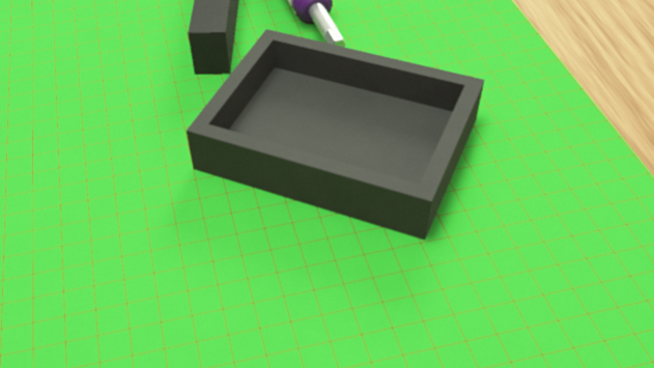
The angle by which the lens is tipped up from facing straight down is 44 deg.
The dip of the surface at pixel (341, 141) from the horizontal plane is 0 deg.
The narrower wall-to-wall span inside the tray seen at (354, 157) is 2.5 inches.
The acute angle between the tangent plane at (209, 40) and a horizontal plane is 90 deg.
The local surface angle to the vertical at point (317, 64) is 0 deg.
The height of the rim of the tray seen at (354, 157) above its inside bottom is 0.6 inches.
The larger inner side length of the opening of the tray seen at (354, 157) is 3.5 inches.
